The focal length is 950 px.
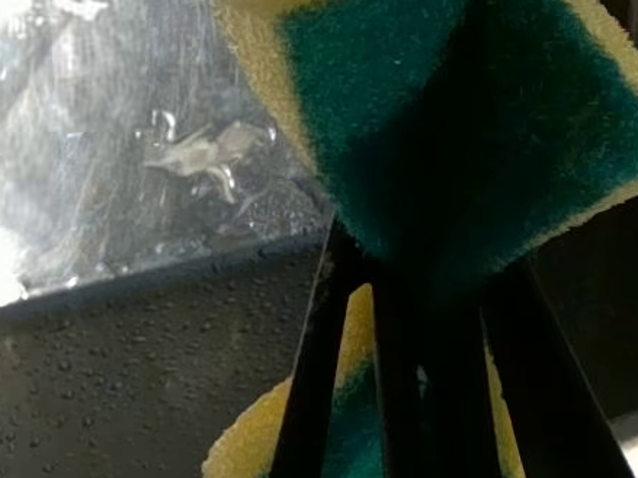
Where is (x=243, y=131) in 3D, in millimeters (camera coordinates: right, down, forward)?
(-40, -57, 504)

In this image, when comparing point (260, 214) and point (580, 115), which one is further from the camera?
point (260, 214)

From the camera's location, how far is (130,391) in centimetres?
42.0

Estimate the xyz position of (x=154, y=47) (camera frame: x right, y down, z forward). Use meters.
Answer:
(-0.081, -0.095, 0.468)

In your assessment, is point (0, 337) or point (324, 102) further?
point (0, 337)

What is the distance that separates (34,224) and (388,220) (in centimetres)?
38.8

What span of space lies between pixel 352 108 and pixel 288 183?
1.412ft

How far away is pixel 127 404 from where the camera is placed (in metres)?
0.41

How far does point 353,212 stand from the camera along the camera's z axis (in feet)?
0.33

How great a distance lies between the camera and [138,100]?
471 millimetres

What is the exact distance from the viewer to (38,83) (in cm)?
44.3

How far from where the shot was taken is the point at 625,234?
549 mm

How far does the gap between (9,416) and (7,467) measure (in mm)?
35

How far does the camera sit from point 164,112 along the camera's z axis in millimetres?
480

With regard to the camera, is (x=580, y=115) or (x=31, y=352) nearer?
(x=580, y=115)

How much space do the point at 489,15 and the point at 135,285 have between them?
1.370 feet

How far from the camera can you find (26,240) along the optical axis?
460 mm

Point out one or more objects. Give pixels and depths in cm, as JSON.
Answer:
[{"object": "sponge", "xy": [461, 79], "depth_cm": 9.7}]
